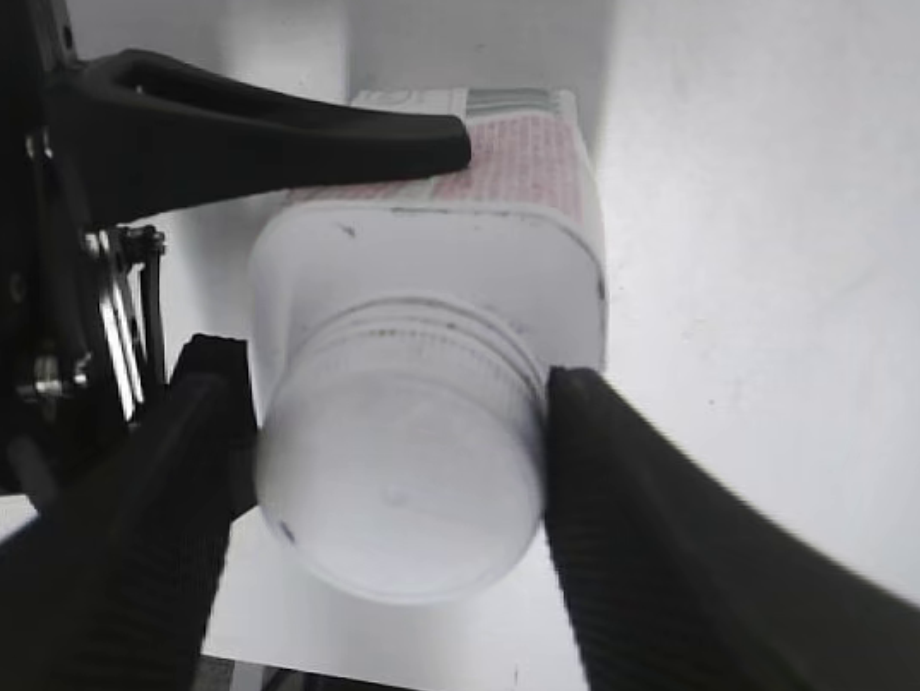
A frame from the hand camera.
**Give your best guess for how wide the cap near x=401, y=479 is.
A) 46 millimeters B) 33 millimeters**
B) 33 millimeters

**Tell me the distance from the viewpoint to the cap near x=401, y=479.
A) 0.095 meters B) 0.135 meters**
A) 0.095 meters

